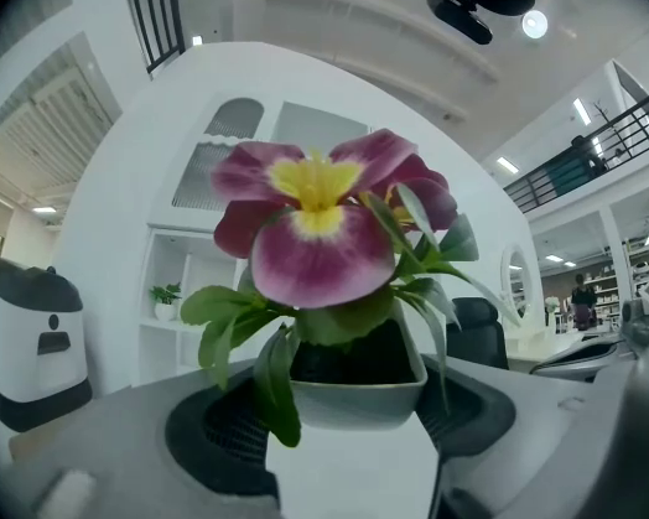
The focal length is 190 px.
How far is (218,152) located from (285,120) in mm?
396

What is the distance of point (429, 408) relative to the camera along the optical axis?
0.06m

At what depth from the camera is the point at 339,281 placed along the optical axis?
0.208ft

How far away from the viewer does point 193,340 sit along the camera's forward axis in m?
0.62

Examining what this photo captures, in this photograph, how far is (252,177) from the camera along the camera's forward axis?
0.08 metres

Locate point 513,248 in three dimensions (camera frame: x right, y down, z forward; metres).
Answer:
(1.521, -0.112, 1.093)

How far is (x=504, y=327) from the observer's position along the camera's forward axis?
89.0cm

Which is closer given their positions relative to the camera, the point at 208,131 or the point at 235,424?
the point at 235,424

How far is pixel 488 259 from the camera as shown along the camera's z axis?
1036 mm

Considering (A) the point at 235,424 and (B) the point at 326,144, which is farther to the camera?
(B) the point at 326,144

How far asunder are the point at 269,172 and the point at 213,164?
610mm

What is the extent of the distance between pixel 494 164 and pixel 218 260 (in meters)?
4.74

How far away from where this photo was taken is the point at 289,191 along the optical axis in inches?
2.95

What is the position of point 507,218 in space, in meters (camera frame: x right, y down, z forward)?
(1.697, -0.412, 1.281)

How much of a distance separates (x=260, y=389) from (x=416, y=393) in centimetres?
6.8

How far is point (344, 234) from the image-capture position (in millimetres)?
66

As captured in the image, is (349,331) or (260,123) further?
(260,123)

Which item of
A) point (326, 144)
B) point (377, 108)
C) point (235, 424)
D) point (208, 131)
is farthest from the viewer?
point (377, 108)

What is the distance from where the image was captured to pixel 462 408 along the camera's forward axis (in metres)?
0.05

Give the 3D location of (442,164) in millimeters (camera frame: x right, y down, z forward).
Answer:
(855, -718, 1145)

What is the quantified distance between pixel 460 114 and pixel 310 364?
439.7 cm

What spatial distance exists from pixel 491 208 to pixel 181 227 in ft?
6.49

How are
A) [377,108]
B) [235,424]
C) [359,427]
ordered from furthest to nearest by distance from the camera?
[377,108]
[359,427]
[235,424]
